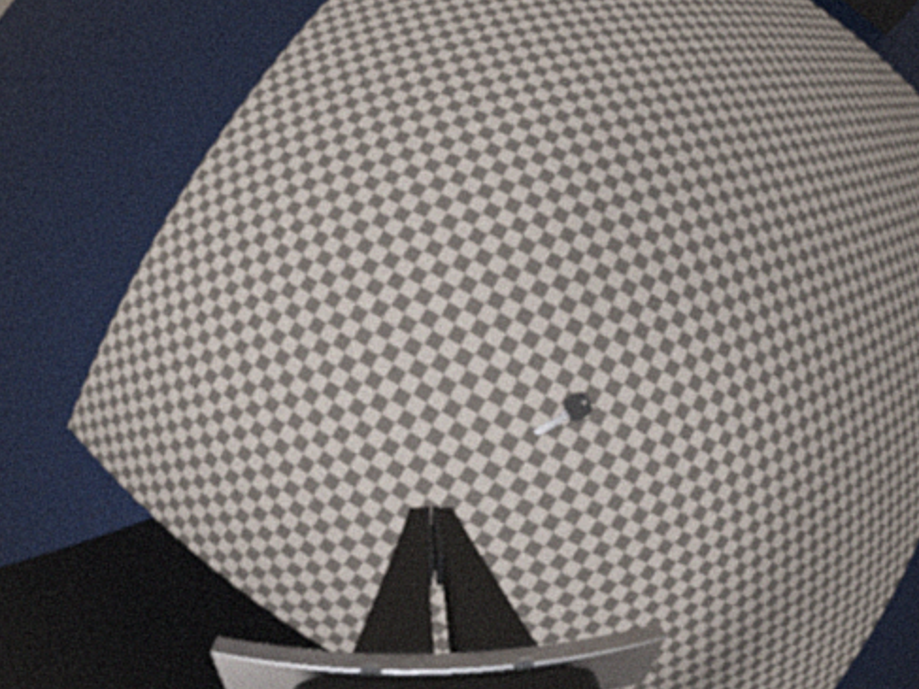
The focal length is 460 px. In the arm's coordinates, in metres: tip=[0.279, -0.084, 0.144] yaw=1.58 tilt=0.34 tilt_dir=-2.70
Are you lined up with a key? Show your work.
Key: at (570, 412)
Where the gripper would land: (452, 451)
Offset right in the image ≈ 0.088 m
Offset up in the image ≈ 0.028 m
Image right, in the arm's axes = (cos(yaw), sin(yaw)) = (cos(1.58), sin(1.58)) = (-0.009, 1.000)
Image up, in the arm's axes = (-sin(yaw), cos(yaw)) = (-1.000, -0.009)
Move = offset right × image right + offset up × image up = 0.088 × (-0.009, 1.000) + 0.028 × (-1.000, -0.009) = (-0.029, 0.088) m
Target = tip + move = (0.279, -0.084) + (-0.029, 0.088) = (0.250, 0.004) m
Length of the move = √((-0.029)² + 0.088²) = 0.093 m
Lined up (within 0.02 m)? 0.093 ≥ 0.02, so no
